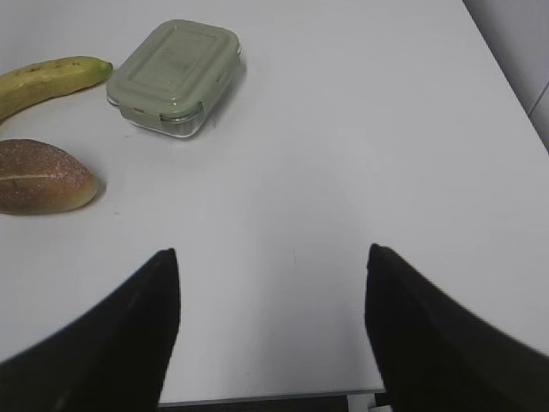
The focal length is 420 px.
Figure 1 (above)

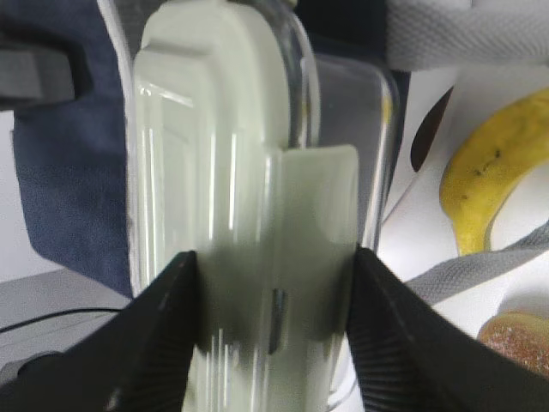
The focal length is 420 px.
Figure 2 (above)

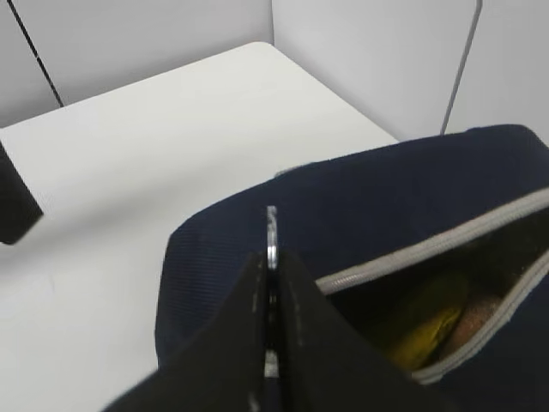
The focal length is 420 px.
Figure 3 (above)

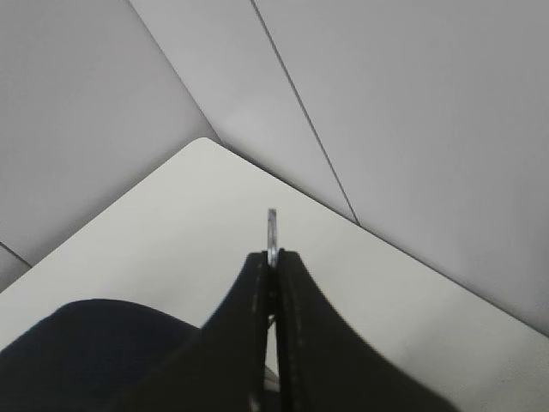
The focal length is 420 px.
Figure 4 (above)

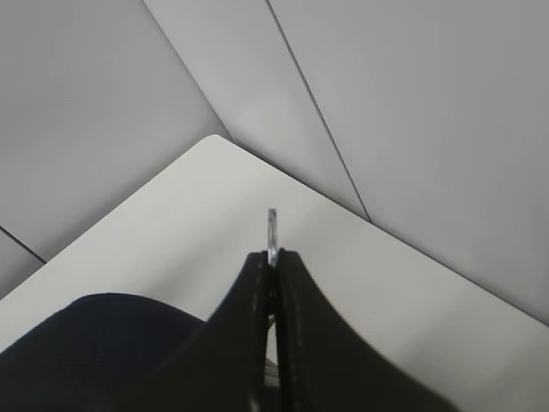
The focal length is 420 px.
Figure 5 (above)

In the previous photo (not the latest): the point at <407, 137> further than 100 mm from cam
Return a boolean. True
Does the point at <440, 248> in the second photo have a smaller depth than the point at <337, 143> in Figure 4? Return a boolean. True
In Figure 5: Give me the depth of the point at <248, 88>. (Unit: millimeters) 481 mm
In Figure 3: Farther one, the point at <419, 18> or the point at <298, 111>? The point at <298, 111>
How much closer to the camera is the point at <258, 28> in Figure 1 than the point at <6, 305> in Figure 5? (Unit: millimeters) 121 mm
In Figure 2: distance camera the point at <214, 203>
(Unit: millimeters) 101 mm
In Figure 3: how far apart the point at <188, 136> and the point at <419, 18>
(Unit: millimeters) 330 mm
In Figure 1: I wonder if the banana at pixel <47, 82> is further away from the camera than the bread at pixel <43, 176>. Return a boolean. True
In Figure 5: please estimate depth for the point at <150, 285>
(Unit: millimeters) 529 mm
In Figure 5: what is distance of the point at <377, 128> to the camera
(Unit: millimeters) 292 mm
